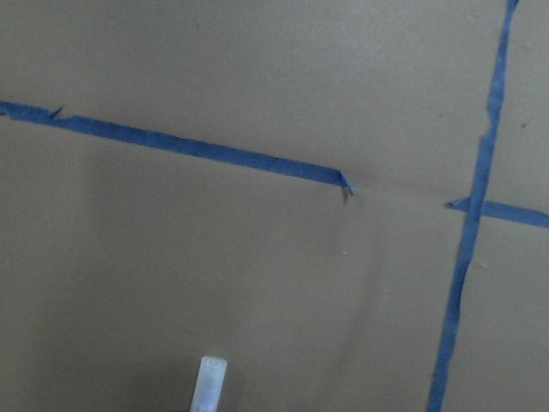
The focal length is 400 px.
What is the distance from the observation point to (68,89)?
0.22m

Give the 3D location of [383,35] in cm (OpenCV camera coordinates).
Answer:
(6.2, -9.7, 22.7)

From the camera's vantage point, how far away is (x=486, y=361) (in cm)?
23.9

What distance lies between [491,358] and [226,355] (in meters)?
0.16

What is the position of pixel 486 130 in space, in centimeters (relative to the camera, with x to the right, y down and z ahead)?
(12.4, -4.4, 23.3)

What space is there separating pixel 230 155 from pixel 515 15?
18.6 centimetres

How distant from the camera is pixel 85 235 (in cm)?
22.3

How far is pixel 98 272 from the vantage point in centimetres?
22.4

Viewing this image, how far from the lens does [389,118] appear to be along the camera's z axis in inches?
9.03

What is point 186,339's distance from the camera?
228mm

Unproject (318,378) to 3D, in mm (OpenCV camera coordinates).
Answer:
(25, 102, 233)

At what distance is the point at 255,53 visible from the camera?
22.4 cm

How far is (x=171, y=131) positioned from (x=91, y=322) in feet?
0.38

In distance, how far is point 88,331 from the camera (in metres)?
0.23

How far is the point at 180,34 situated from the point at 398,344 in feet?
0.72

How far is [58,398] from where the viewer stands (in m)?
0.23

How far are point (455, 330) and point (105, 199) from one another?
218mm

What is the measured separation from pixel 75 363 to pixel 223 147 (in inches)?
5.88
